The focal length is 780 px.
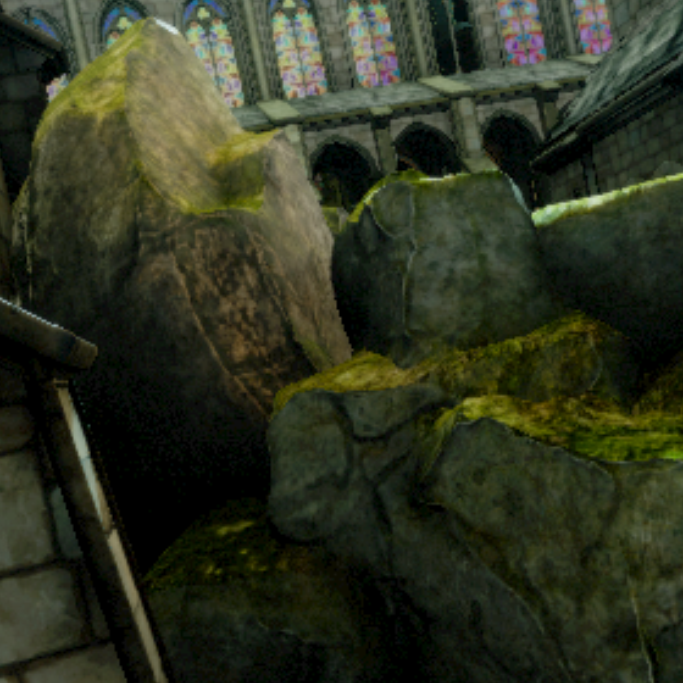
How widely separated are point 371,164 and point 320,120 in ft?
7.24

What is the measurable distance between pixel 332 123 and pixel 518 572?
24401 millimetres

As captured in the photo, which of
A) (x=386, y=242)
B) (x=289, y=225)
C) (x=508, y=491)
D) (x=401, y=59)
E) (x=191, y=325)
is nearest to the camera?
(x=508, y=491)

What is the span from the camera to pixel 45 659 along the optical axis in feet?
9.87

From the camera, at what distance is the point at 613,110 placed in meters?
14.8

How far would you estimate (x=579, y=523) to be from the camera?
133 inches

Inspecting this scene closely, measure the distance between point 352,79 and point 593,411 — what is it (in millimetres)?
27509

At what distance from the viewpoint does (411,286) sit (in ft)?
16.2

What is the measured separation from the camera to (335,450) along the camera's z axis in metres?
4.84

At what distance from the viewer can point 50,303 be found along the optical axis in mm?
6839

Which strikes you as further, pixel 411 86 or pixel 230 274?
pixel 411 86

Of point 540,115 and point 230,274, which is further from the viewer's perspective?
point 540,115

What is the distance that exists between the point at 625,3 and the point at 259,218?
13.5m

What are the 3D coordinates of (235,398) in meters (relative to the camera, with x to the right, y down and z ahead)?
(-0.84, 0.46, 6.04)

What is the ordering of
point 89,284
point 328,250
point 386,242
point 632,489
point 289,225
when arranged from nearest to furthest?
1. point 632,489
2. point 386,242
3. point 89,284
4. point 289,225
5. point 328,250

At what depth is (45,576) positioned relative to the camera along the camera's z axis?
3035mm

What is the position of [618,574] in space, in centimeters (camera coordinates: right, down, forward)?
(113, 96, 317)

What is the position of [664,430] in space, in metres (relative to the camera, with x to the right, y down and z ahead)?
(1.56, 0.44, 3.81)

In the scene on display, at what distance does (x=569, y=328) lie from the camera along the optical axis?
4.63 m

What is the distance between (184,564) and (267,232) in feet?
9.13

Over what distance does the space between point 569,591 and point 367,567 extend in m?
1.64

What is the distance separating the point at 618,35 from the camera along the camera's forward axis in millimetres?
17277

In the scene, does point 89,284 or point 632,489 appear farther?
point 89,284
